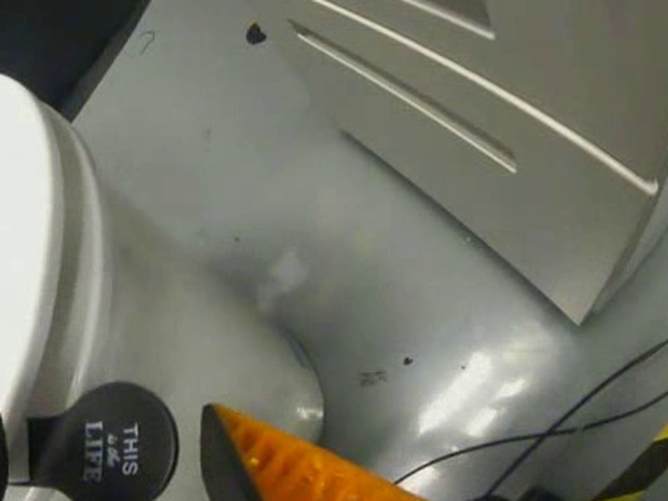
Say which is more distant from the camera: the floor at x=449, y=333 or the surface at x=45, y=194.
The floor at x=449, y=333
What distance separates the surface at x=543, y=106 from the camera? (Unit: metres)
Roughly 0.256m
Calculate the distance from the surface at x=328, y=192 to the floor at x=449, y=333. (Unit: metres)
Roughly 0.255m
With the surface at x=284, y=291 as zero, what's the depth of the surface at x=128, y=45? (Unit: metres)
Roughly 0.330m
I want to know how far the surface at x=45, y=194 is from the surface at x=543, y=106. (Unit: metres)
Roughly 0.231m
